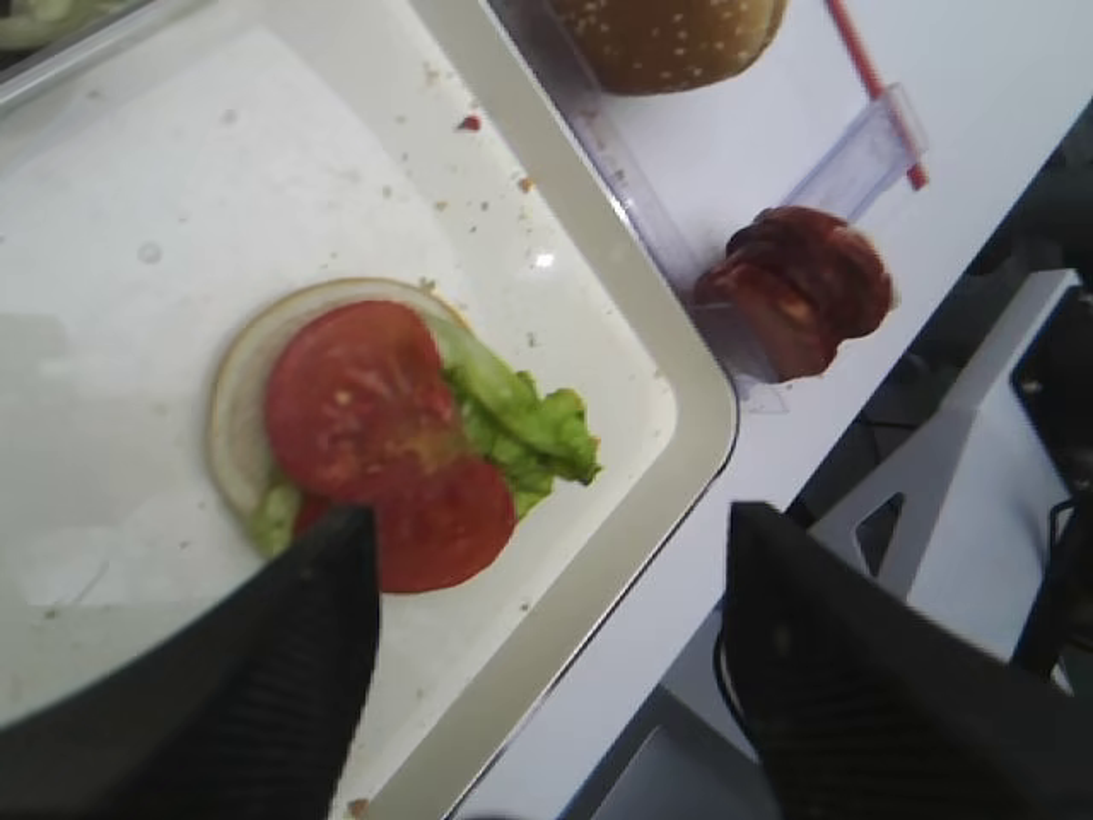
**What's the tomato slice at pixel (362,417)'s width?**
4.9 centimeters

